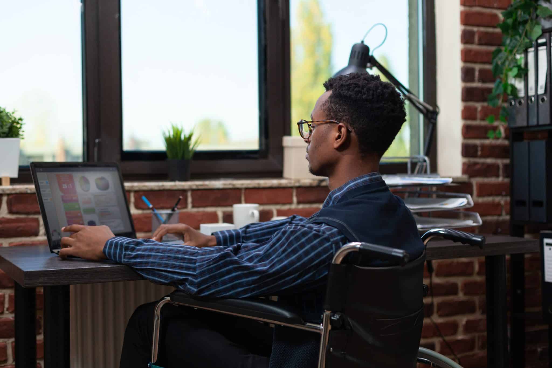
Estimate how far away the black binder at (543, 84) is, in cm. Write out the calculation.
Edge pixels: (545, 33), (545, 124)
Actual size ~ 33.8 cm
Size in the image = 124 - 33 = 91 px
Focal length ~ 580 px
Depth = focal length * actual size / size in the image = 580 * 33.8 / 91 = 215.4 cm
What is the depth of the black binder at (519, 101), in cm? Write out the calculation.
Edge pixels: (523, 53), (522, 126)
Actual size ~ 28.4 cm
Size in the image = sqrt((523 - 522)**2 + (126 - 53)**2) = 73 px
Depth = focal length * actual size / size in the image = 580 * 28.4 / 73 = 225.6 cm
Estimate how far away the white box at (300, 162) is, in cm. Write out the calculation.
Edge pixels: (298, 136), (298, 180)
Actual size ~ 17.1 cm
Size in the image = 180 - 136 = 44 px
Depth = focal length * actual size / size in the image = 580 * 17.1 / 44 = 225.4 cm
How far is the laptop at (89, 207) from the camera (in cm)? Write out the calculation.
Edge pixels: (38, 162), (56, 253)
Actual size ~ 27.2 cm
Size in the image = sqrt((56 - 38)**2 + (253 - 162)**2) = 93 px
Depth = focal length * actual size / size in the image = 580 * 27.2 / 93 = 169.6 cm
